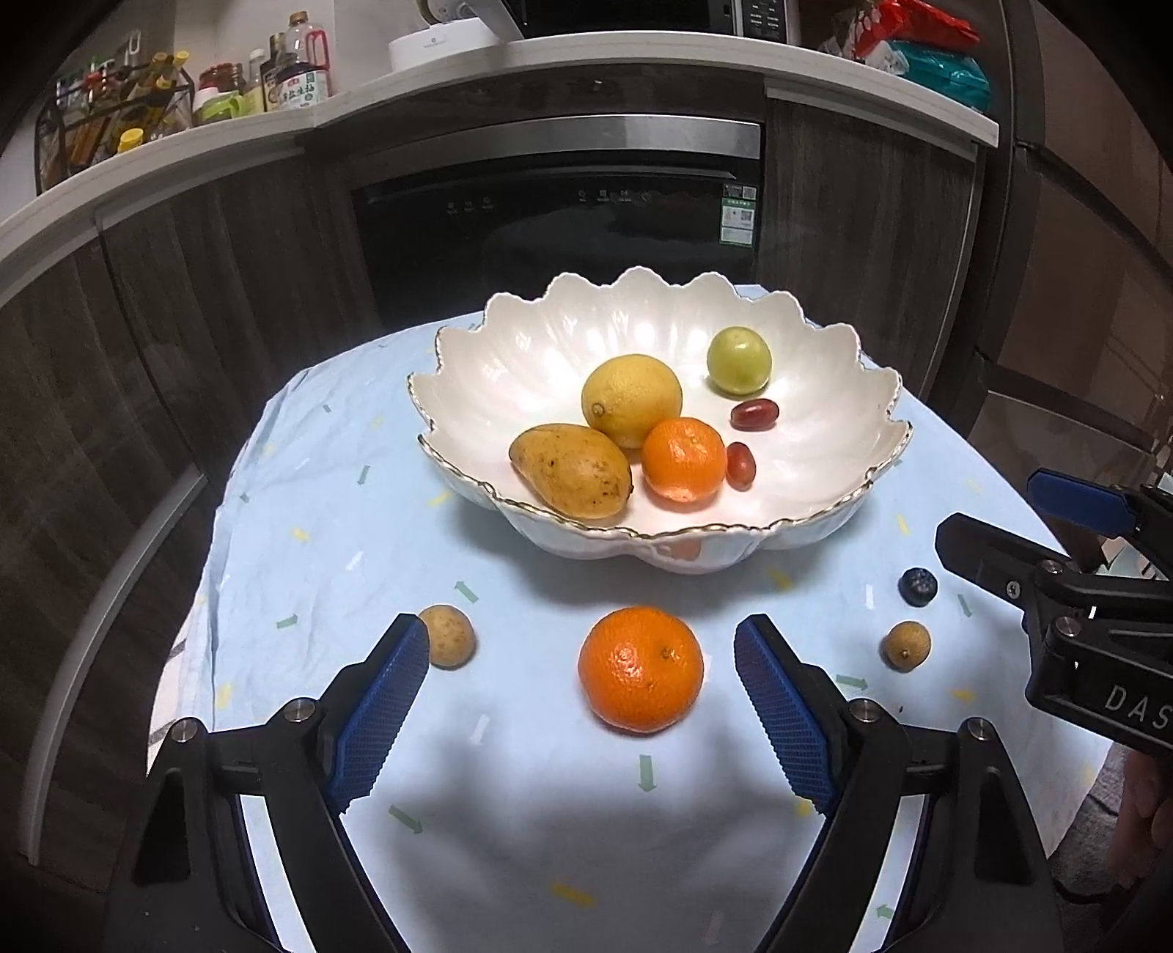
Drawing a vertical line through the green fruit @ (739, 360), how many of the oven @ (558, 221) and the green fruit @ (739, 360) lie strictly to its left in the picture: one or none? one
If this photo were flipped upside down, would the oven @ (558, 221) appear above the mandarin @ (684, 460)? no
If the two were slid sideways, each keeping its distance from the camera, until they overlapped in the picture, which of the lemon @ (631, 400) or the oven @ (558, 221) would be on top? the lemon
